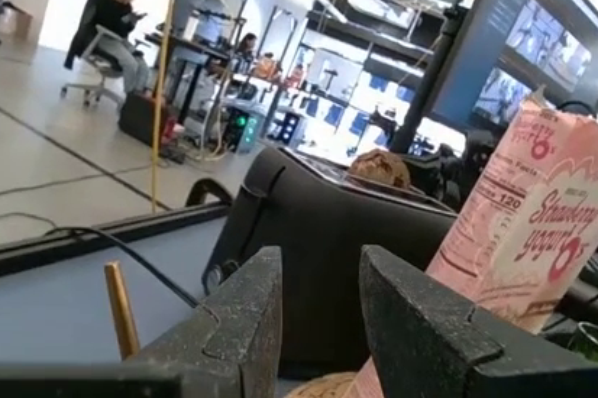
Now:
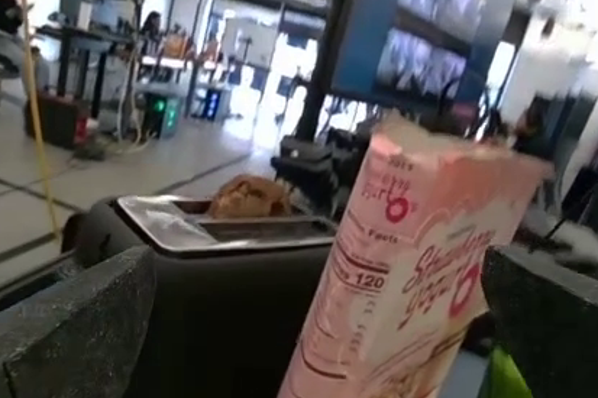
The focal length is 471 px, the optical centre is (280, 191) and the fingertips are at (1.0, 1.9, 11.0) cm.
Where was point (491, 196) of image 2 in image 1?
out of view
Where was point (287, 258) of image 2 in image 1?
[411, 212]
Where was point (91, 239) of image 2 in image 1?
[264, 172]
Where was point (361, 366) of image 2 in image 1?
[487, 274]
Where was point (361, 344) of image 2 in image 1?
[493, 252]
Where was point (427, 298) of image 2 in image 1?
[538, 245]
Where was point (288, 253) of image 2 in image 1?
[412, 210]
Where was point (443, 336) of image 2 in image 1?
[539, 297]
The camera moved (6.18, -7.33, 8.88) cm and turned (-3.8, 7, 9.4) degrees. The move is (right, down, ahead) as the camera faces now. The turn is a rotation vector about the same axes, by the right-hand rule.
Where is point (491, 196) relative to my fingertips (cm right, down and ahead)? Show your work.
Match in image 1: out of view, so can't triangulate
Estimated depth ≈ 26.7 cm
Right of the camera = (x - centre x) · depth / focal length = (491 - 280) · 26.7 / 471 = 12.0 cm
Down from the camera = (y - centre y) · depth / focal length = (196 - 191) · 26.7 / 471 = 0.3 cm
From the fingertips = (right, down, depth) - fingertips = (12.0, 0.3, 26.7) - (1.0, 1.9, 11.0) = (11.0, -1.6, 15.7) cm
Between the fingers? no
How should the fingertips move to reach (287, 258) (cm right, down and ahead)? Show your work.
Match in image 1: (411, 212)
Lens distortion: small
Without the rotation = (411, 212) rotated by (3.8, -7, -9.4) degrees = (350, 164)
Shift in y = 164 - 258 = -94 px
Pixels from centre = 164 - 191 = -27 px
Depth = (focal length · move down - pixels from centre · move ahead) / shift = (471 · (-7.33) - (-27) · 8.88) / (-94) = (-3452.43 - (-239.76)) / (-94) = -3212.67 / (-94) = 34.2 cm
Right of the camera = (x - centre x) · depth / focal length = (287 - 280) · 34.2 / 471 = 0.5 cm
Down from the camera = (y - centre y) · depth / focal length = (258 - 191) · 34.2 / 471 = 4.9 cm
From the fingertips = (right, down, depth) - fingertips = (0.5, 4.9, 34.2) - (1.0, 1.9, 11.0) = (-0.5, 3.0, 23.2) cm
Between the fingers? no
